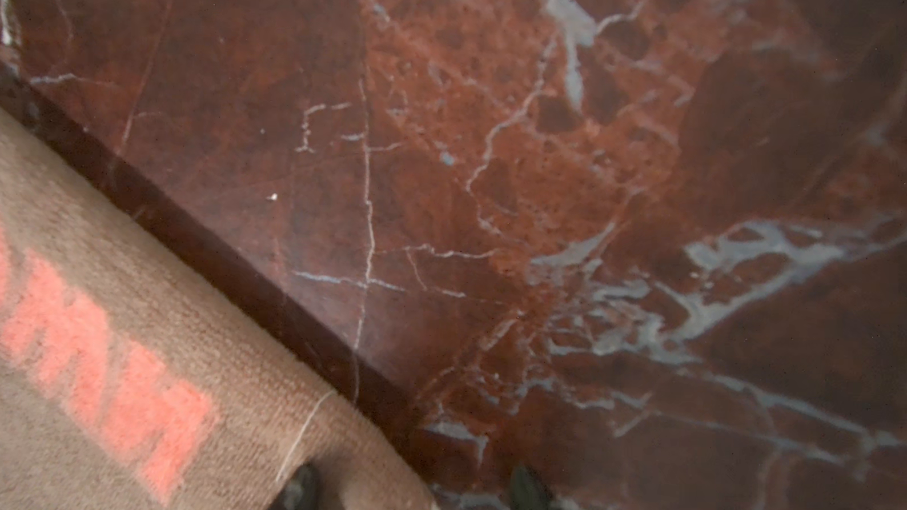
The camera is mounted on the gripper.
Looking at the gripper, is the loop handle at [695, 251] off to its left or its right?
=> loop handle not visible
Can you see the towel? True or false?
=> true
